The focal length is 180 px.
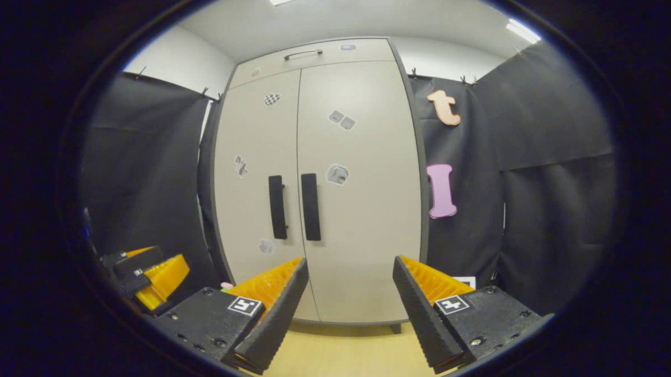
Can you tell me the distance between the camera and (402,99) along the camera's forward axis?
0.350 meters

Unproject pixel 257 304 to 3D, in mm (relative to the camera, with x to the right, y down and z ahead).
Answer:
(-41, 66, 67)

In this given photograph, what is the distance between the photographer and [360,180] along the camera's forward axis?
1.208 feet

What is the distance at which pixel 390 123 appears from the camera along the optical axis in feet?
1.166

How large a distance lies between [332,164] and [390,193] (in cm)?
13.9

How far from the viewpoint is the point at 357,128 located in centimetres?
36.8

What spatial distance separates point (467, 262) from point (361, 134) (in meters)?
1.069

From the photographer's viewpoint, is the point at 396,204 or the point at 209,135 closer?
the point at 396,204

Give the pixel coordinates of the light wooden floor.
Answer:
[350,354]

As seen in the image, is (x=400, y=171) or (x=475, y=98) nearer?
(x=400, y=171)

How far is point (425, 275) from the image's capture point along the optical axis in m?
0.103

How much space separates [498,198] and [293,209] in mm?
1114

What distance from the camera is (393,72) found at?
0.354m

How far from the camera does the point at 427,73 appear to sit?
2.951ft

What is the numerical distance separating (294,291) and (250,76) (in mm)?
632

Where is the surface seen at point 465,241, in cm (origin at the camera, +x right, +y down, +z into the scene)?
(74.1, 35.0, 80.0)

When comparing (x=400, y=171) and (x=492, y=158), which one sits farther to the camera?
(x=492, y=158)

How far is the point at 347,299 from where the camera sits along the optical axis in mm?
382
